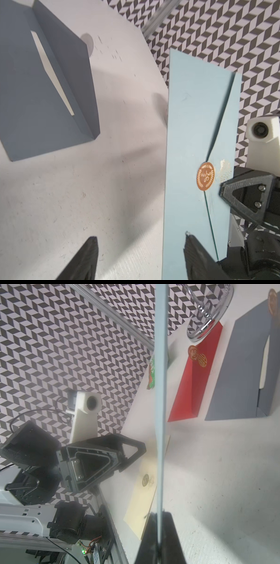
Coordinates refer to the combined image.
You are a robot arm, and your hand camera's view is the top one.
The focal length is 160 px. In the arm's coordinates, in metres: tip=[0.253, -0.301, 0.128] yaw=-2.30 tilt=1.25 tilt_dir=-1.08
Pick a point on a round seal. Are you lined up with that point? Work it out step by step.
Round seal: at (205, 176)
Going straight down, the gripper lands at: (53, 252)
Gap right in the picture: about 0.088 m
Gap up in the picture: about 0.064 m
Picture right, in the arm's axes = (cos(yaw), sin(yaw)) = (cos(-2.30), sin(-2.30)) = (-0.666, -0.746)
Picture up, in the arm's axes = (-sin(yaw), cos(yaw)) = (0.746, -0.666)
Move = gap right * picture right + gap up * picture up = 0.088 * (-0.666, -0.746) + 0.064 * (0.746, -0.666) = (-0.011, -0.108) m
Goal = tip + move = (0.253, -0.301) + (-0.011, -0.108) = (0.242, -0.409) m
Length of the move = sqrt((-0.011)^2 + (-0.108)^2) = 0.109 m
Lined up (within 0.02 m)? 0.109 >= 0.02, so no
